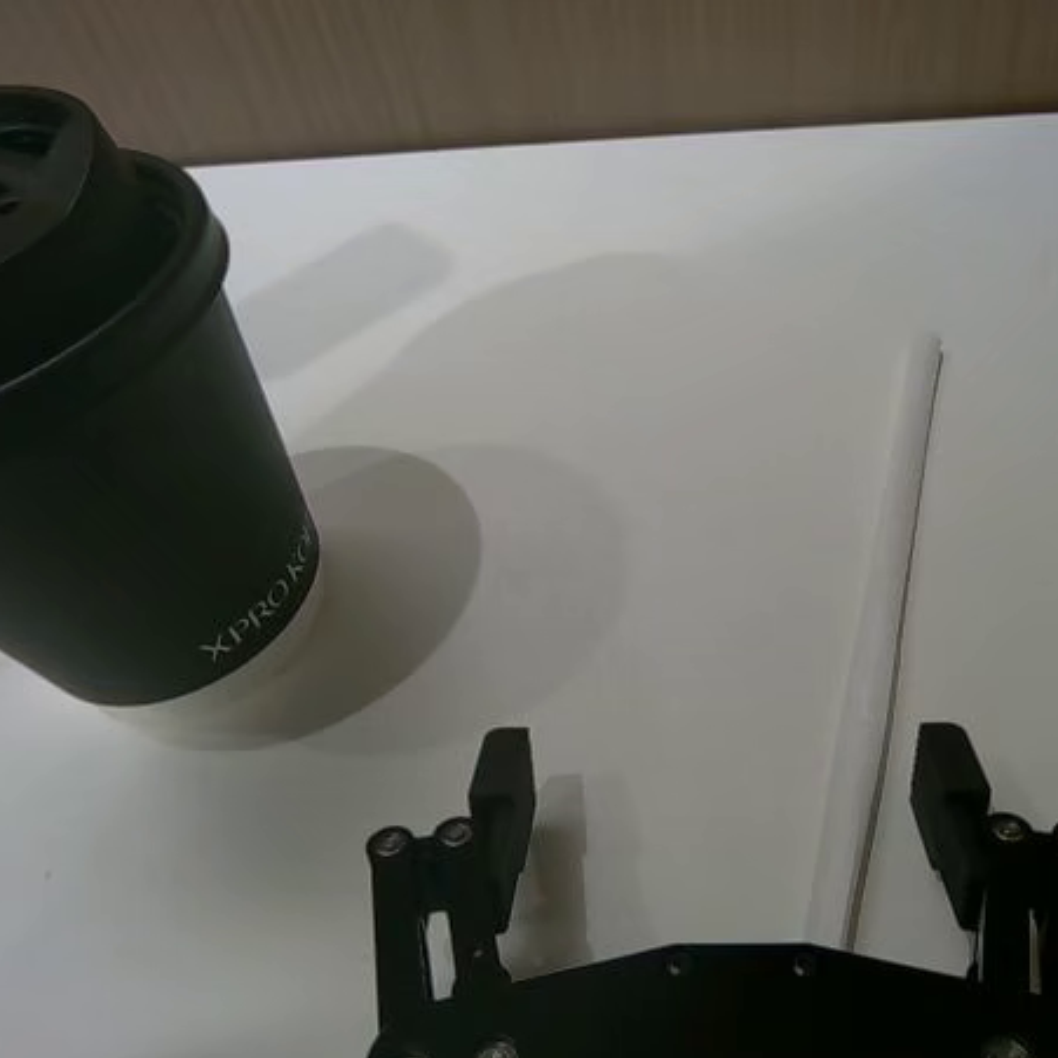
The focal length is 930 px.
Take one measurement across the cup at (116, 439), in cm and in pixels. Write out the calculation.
Actual size ≈ 10.8 cm
Endpoints: (116, 144), (116, 704)
Size in the image = 704 − 144 = 560 px
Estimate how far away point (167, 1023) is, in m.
0.163
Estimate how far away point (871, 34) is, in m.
0.328
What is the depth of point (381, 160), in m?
0.370
